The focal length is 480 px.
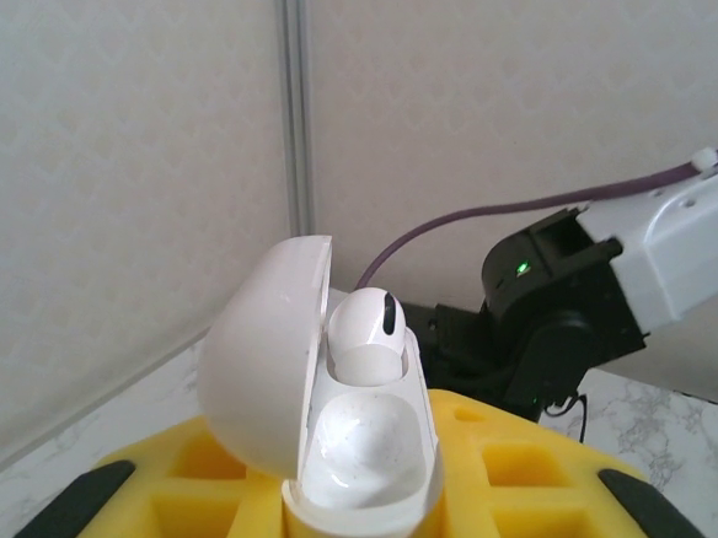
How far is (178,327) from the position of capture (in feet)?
2.36

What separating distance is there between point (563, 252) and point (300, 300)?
209 mm

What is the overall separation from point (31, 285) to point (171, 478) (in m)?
0.56

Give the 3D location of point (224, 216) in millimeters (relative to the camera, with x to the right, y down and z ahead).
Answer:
(-209, -81, 744)

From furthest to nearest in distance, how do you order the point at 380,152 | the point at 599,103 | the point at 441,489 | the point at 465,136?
the point at 380,152 > the point at 465,136 > the point at 599,103 > the point at 441,489

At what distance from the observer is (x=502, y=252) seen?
0.904 feet

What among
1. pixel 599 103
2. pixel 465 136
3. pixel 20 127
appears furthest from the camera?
pixel 465 136

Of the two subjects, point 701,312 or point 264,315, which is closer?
point 264,315

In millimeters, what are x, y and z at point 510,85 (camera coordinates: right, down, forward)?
(205, -247, 640)

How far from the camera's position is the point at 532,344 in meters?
0.23

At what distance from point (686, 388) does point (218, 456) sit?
785mm

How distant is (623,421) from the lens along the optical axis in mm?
568

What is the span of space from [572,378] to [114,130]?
0.54m

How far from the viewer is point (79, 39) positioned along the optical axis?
0.49 m

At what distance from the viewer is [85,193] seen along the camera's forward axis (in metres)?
0.54

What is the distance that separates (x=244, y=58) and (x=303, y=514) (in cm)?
73.7

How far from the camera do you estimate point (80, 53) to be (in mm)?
495

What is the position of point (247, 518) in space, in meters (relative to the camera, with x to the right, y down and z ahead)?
(-0.013, 0.030, 0.058)

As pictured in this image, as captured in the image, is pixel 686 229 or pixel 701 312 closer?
pixel 686 229

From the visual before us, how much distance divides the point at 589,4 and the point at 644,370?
0.50 metres

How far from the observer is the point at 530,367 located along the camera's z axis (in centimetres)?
23.2

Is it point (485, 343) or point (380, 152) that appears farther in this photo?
point (380, 152)

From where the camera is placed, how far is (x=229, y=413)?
6.4 centimetres
